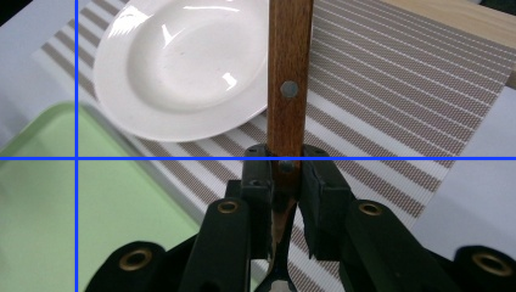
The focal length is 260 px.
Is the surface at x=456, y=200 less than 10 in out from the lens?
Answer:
yep
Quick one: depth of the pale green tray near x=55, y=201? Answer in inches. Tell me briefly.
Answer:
The pale green tray near x=55, y=201 sits about 9.7 in away.
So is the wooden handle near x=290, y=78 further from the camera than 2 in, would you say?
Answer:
yep
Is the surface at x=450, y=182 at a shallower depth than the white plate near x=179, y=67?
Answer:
yep
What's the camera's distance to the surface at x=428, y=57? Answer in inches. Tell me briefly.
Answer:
That's 9.2 in.
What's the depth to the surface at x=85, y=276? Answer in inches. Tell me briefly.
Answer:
Around 8.5 in.
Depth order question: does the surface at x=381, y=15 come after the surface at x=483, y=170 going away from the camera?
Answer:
yep
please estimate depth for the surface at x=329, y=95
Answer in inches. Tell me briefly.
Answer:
The surface at x=329, y=95 sits about 9.3 in away.
